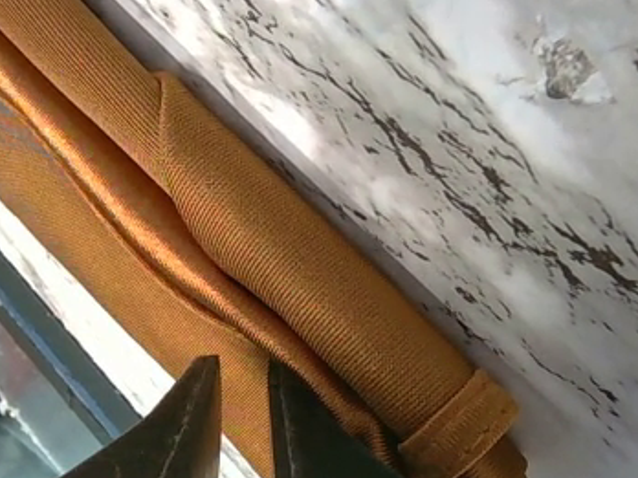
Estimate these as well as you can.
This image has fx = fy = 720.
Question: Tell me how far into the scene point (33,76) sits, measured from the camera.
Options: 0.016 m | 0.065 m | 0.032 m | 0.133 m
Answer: 0.133 m

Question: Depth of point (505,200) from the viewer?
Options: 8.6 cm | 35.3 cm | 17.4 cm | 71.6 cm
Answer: 8.6 cm

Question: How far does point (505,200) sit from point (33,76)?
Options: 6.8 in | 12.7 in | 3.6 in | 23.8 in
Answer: 3.6 in

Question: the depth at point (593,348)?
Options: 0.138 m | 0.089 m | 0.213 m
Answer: 0.089 m

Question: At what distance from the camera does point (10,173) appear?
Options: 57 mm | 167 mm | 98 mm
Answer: 167 mm

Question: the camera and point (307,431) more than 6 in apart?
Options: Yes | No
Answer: No

